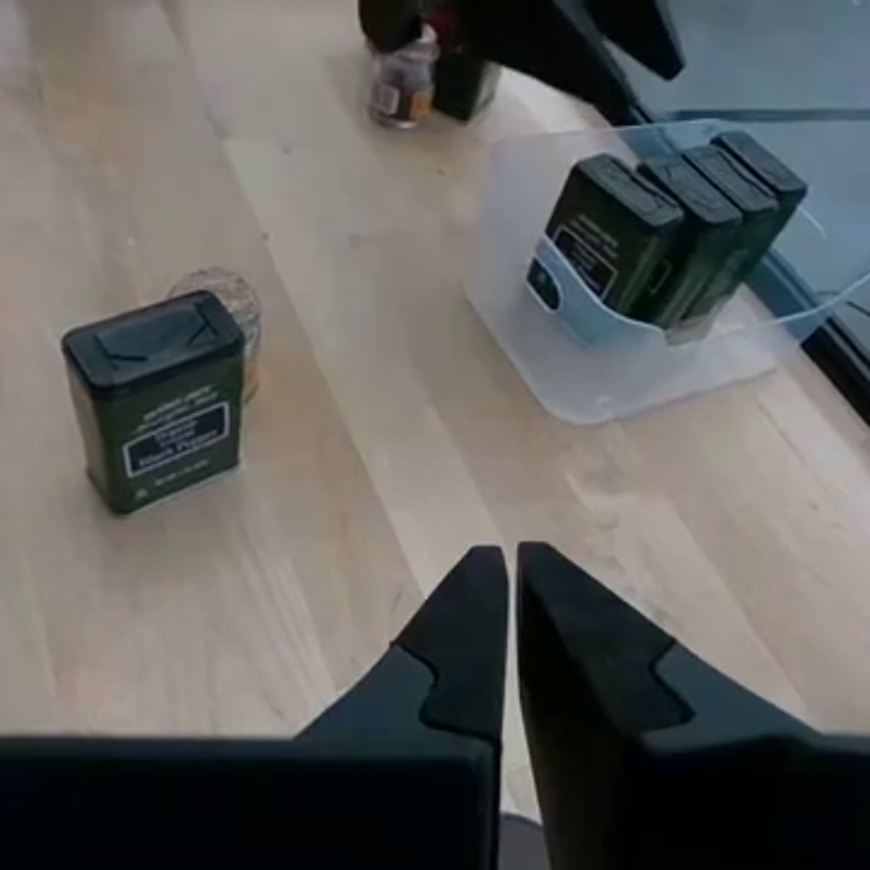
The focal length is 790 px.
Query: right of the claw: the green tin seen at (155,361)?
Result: no
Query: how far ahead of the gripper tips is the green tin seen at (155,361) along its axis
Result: 6.5 inches
